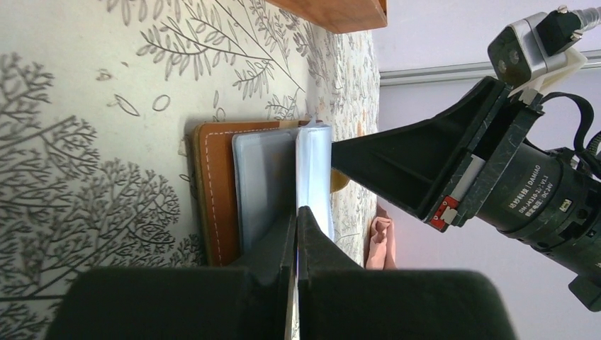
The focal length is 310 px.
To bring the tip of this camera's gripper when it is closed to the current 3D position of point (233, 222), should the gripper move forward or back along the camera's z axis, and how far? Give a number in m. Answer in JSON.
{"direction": "back", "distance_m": 0.036}

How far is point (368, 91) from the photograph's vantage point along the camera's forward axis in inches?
20.90

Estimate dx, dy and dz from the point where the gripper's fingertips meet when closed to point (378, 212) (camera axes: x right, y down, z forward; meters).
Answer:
(0.165, 0.064, 0.501)

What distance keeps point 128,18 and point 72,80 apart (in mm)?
25

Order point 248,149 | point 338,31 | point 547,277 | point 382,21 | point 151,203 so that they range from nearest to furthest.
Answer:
1. point 151,203
2. point 248,149
3. point 382,21
4. point 338,31
5. point 547,277

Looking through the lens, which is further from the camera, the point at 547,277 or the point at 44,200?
the point at 547,277

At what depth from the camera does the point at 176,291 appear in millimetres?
32

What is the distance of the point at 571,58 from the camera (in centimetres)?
18.9

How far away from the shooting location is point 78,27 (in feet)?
0.220

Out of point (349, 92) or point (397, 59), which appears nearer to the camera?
point (349, 92)

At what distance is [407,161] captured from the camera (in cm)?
20.4

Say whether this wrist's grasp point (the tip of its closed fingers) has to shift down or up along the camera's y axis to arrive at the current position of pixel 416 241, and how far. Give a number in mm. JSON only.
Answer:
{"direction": "down", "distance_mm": 130}

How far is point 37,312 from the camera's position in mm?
60

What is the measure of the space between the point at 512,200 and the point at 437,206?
0.046 m

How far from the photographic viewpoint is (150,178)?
87 mm

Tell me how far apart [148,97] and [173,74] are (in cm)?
1.4

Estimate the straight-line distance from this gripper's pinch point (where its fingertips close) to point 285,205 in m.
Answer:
0.007

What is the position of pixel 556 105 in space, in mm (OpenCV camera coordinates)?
(518, -139, 613)

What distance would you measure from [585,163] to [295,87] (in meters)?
0.191

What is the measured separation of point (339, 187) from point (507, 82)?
0.491 feet

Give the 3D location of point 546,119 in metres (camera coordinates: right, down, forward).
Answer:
(0.498, -0.110, 0.615)

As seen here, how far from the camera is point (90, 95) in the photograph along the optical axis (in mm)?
70

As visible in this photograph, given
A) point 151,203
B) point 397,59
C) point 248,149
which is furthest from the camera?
point 397,59

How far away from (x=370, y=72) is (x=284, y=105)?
0.413 m

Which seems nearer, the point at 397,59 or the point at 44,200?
the point at 44,200

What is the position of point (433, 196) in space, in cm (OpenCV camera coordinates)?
(8.2, 1.5, 19.0)

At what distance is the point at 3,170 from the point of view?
0.180 feet
